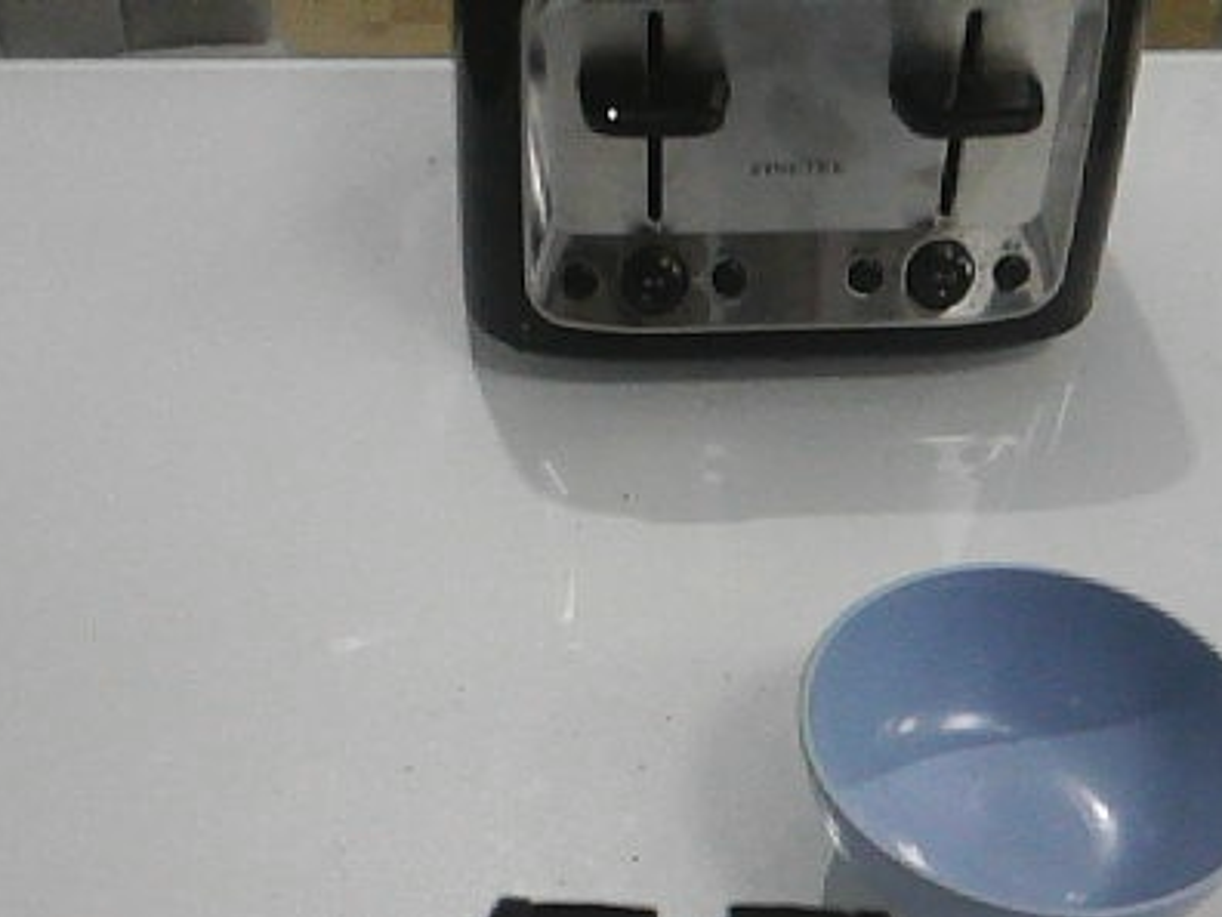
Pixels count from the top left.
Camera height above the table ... 37.1cm.
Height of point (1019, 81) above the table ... 11.9cm.
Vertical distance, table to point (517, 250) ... 5.7cm.
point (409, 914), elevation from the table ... 0.0cm.
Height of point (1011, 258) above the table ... 5.0cm.
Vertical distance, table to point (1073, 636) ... 3.8cm.
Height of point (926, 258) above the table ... 5.2cm.
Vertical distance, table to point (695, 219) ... 6.7cm.
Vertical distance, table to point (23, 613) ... 0.0cm.
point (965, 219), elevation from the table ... 6.4cm.
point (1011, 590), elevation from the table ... 4.8cm.
